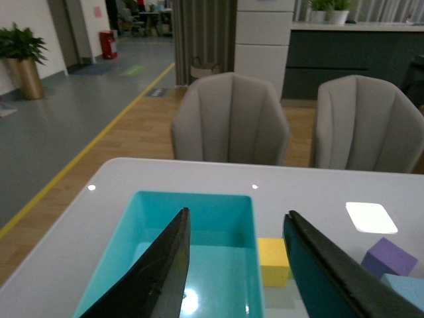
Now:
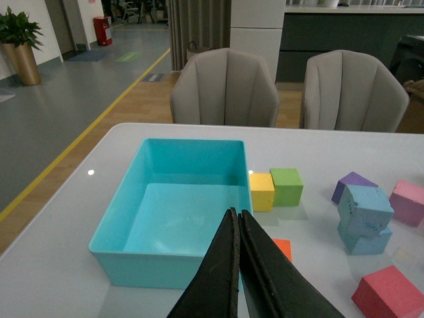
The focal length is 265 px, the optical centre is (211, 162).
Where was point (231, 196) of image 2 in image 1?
[236, 263]
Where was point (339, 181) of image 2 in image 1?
[368, 252]
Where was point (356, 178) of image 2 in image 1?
[389, 248]
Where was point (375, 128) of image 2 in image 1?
[395, 162]
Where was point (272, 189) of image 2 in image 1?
[286, 264]
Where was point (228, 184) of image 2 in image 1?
[232, 245]
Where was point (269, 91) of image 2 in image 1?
[278, 122]
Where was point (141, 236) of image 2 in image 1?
out of view
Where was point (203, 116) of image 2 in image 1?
[205, 145]
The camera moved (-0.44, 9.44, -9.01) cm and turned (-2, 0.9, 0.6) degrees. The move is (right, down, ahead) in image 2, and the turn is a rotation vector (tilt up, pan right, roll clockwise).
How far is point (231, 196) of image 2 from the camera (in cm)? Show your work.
Same point in image 1: (236, 263)
Lens distortion: small
With the camera's turn undone = (236, 263) rotated by (2, -0.9, -0.6) degrees = (233, 252)
Shift in y = 252 - 196 = 56 px
Pixels from centre = 252 - 162 = 90 px
Depth = (focal length * move down - pixels from centre * move ahead) / shift = (265 * 9.44 - 90 * (-9.01)) / 56 = (2501.6 - (-810.9)) / 56 = 3312.5 / 56 = 59.2 cm
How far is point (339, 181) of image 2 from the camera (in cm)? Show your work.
Same point in image 1: (368, 252)
Lens distortion: small
With the camera's turn undone = (368, 252) rotated by (2, -0.9, -0.6) degrees = (362, 239)
Shift in y = 239 - 181 = 58 px
Pixels from centre = 239 - 162 = 77 px
Depth = (focal length * move down - pixels from centre * move ahead) / shift = (265 * 9.44 - 77 * (-9.01)) / 58 = (2501.6 - (-693.77)) / 58 = 3195.37 / 58 = 55.1 cm
